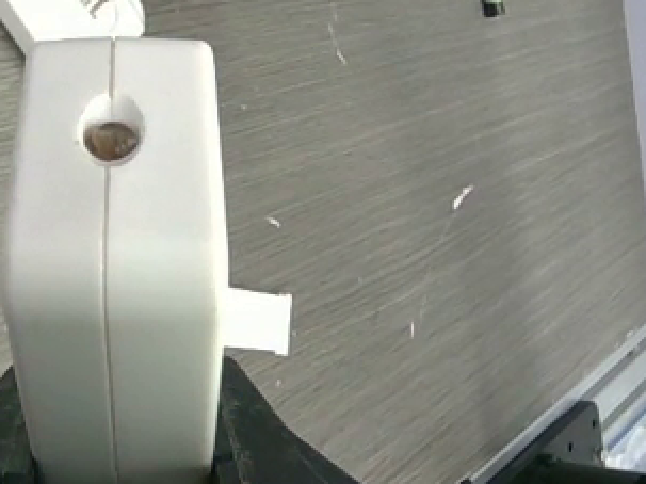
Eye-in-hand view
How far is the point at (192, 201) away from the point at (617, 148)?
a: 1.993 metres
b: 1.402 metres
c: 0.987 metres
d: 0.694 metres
d: 0.694 metres
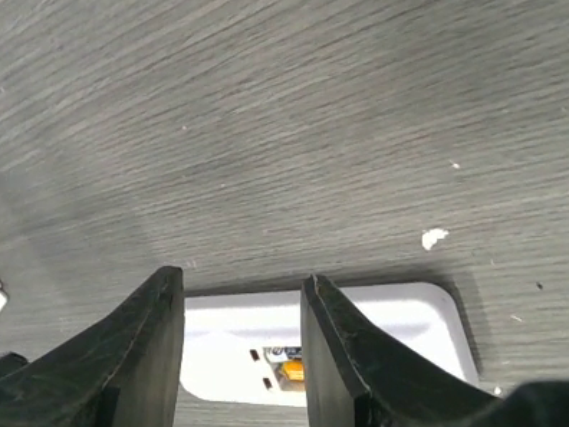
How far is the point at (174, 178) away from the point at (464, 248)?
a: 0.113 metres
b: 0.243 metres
a: 0.113 metres
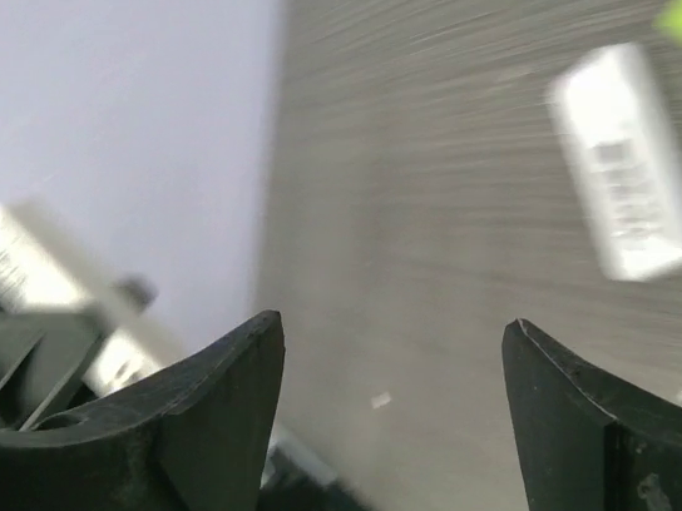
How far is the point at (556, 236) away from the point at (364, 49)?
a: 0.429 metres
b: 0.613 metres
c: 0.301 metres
c: 0.301 metres
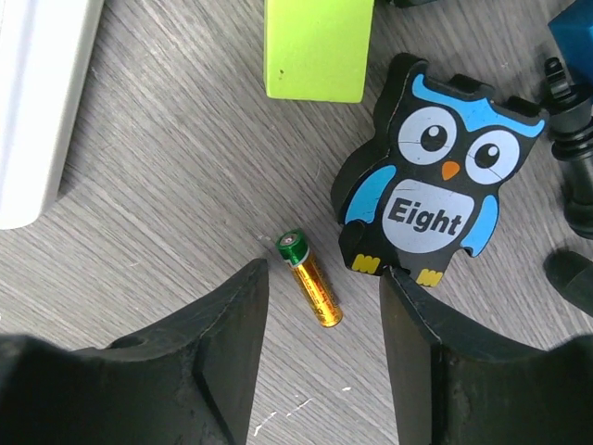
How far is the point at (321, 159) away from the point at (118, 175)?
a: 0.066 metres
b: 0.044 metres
a: 0.066 metres
